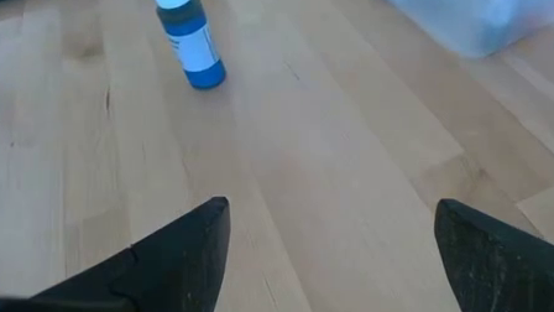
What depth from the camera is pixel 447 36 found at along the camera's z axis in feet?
1.09

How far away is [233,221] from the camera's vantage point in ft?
0.89

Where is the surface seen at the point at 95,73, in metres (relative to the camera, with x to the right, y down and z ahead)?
(-0.180, -0.082, 0.405)

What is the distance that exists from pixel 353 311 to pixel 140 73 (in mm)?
296

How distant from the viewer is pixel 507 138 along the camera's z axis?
26.9 cm

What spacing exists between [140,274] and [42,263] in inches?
10.36

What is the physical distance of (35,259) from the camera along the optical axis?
0.28 m

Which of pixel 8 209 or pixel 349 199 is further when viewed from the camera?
pixel 8 209

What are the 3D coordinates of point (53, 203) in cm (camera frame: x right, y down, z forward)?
(-17.0, 3.6, 31.2)

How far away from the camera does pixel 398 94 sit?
313 mm

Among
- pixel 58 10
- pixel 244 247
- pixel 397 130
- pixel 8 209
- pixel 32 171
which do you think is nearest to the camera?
pixel 244 247

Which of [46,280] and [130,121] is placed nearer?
[46,280]

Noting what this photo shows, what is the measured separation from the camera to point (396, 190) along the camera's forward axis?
26.2 cm

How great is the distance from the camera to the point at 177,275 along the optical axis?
0.228 ft

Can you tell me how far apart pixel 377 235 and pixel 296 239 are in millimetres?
52

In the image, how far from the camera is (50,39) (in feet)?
1.52

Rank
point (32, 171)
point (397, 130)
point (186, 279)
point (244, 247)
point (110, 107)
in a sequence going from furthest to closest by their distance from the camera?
point (110, 107) → point (32, 171) → point (397, 130) → point (244, 247) → point (186, 279)

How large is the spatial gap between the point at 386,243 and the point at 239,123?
0.15 m

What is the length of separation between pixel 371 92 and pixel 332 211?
0.11 metres

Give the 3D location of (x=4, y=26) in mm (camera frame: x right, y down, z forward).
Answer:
(-332, -158, 500)

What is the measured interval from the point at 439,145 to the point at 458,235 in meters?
0.20

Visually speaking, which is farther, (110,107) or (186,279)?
(110,107)

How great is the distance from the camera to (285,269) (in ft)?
0.80
